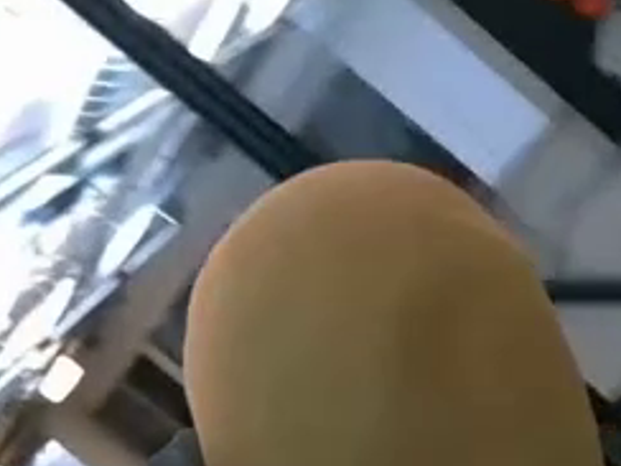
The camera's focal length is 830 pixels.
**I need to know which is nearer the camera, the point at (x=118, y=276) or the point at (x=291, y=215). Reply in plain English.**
The point at (x=291, y=215), it seems.

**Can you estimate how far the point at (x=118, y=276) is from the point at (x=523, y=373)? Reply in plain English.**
Around 5.04 metres, point to point.

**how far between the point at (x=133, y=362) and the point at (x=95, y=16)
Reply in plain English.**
That's roughly 4.53 metres.

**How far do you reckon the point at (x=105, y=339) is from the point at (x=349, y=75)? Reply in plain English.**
approx 2.20 metres

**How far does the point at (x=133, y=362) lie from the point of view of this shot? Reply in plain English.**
5.09 metres, roughly.

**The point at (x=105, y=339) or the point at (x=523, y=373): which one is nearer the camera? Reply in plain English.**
The point at (x=523, y=373), by the look of it.

